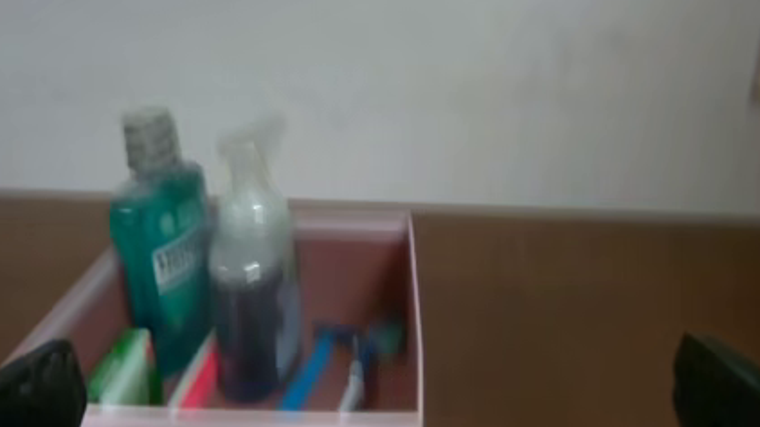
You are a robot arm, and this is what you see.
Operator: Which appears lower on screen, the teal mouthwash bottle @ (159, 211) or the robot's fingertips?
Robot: The robot's fingertips.
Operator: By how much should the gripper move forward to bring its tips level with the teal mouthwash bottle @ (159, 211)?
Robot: 23.2cm.
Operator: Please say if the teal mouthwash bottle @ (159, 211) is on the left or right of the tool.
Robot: Left.
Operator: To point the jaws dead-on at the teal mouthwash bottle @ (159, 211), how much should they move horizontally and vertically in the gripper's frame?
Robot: Left by 12.4cm, down by 10.4cm.
